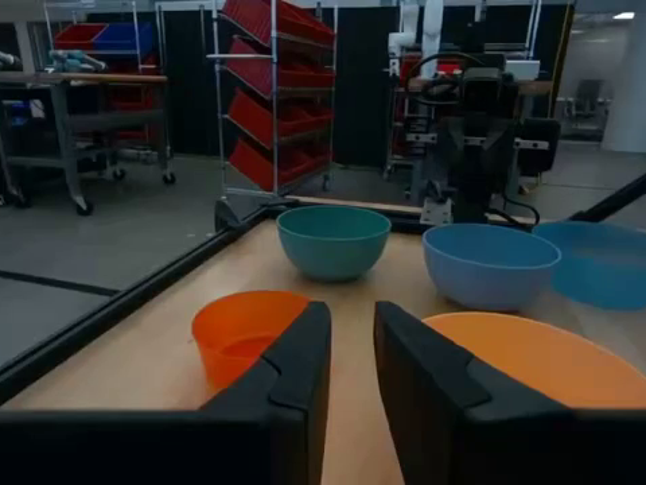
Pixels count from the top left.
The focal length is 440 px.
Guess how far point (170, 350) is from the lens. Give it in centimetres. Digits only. 41.4
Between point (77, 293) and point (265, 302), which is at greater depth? point (77, 293)
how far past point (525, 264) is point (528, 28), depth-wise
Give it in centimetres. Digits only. 371.2
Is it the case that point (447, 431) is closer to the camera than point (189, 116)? Yep.
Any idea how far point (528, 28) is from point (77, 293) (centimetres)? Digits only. 446.6
